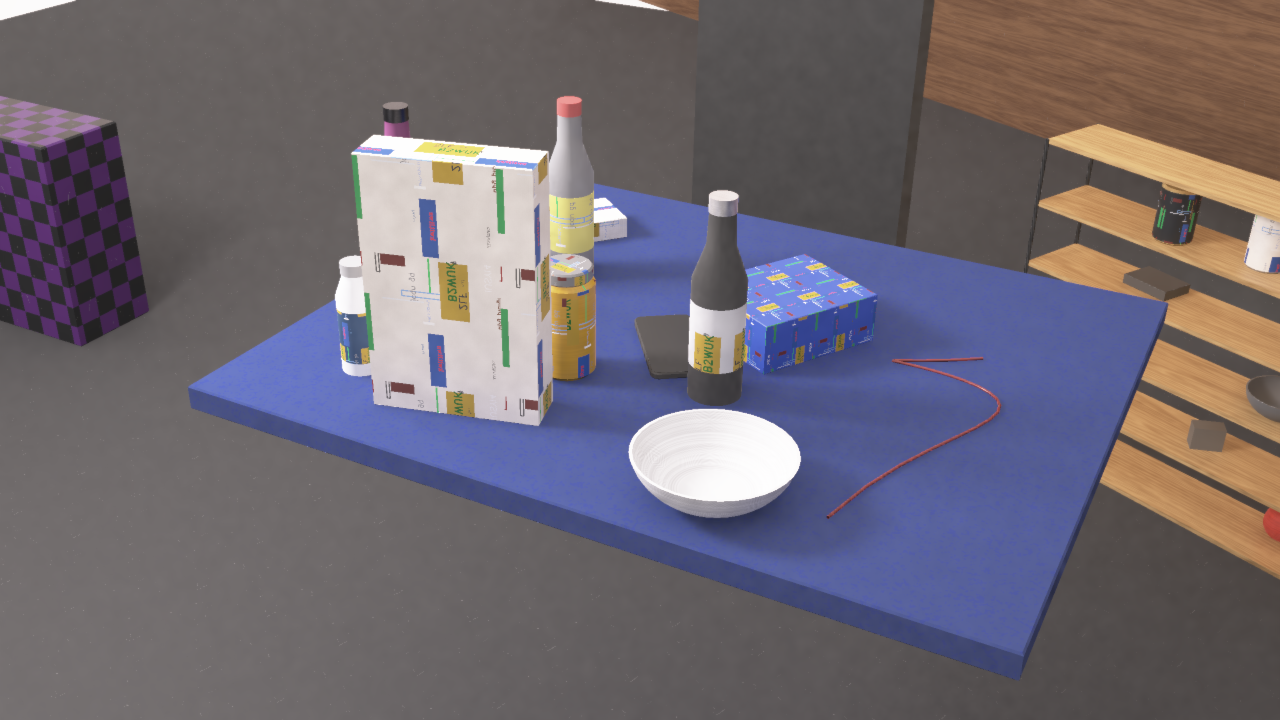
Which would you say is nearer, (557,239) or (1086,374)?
(1086,374)

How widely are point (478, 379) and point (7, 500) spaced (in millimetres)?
1718

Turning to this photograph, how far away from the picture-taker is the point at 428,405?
1.434 metres

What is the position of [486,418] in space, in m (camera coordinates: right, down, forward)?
(-0.162, 0.062, 1.425)

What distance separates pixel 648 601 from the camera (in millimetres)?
2451

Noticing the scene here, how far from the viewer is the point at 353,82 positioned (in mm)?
5189

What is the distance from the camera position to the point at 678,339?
5.169ft

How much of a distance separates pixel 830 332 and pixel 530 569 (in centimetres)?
114.7

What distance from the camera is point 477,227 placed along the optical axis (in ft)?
4.334

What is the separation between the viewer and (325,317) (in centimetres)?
162.9

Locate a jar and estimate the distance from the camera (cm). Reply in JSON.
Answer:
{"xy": [573, 317], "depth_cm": 145.7}

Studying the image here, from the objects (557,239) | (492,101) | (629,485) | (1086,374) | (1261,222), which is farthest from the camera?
(492,101)

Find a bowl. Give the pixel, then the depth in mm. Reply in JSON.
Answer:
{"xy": [714, 461], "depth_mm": 1348}

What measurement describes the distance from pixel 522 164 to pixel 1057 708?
1.446 metres

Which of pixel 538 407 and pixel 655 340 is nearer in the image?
pixel 538 407

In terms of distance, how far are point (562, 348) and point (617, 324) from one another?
0.164m

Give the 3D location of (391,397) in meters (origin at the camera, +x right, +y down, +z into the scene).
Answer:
(-0.265, 0.040, 1.440)

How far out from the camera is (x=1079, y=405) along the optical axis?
1.472 metres

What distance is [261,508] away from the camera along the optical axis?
2689mm
